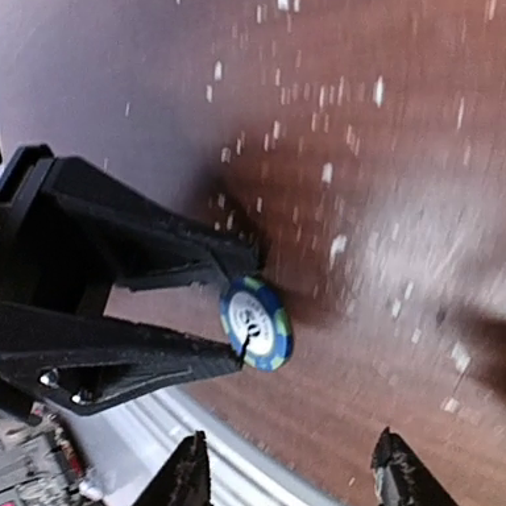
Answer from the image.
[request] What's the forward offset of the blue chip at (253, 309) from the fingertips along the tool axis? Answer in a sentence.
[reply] Measured along the approach axis, the fingertips are short of the blue chip at (253, 309) by 2.7 in.
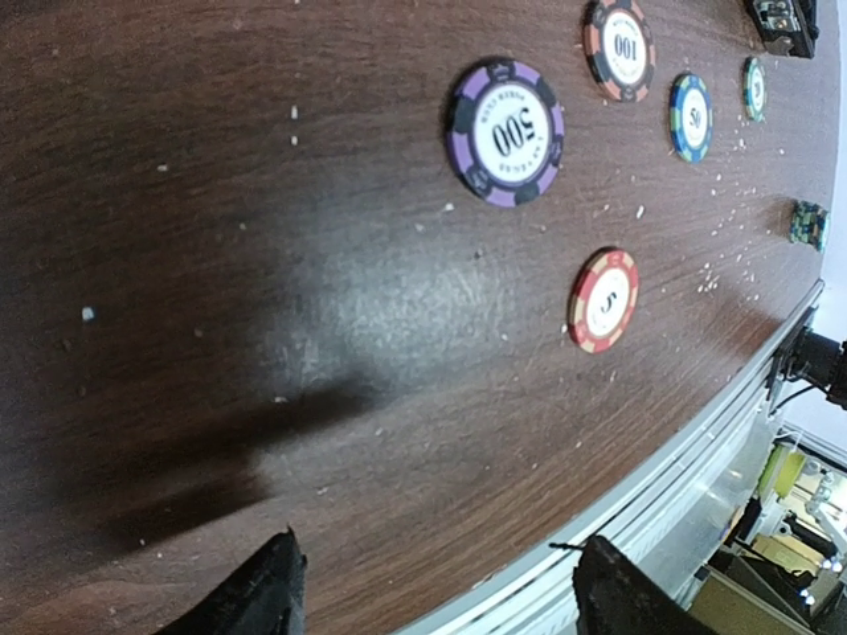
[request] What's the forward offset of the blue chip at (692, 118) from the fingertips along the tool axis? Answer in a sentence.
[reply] Measured along the approach axis, the fingertips are short of the blue chip at (692, 118) by 4.7 in.
